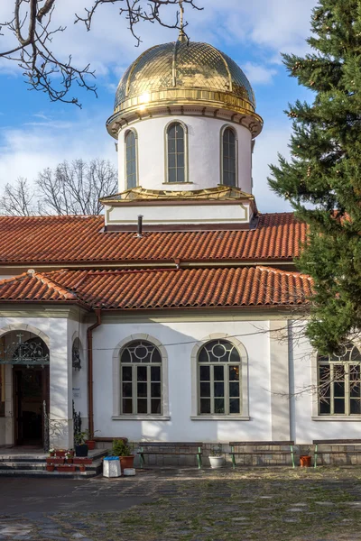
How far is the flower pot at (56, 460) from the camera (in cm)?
1628.1
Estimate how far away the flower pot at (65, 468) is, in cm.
1615.6
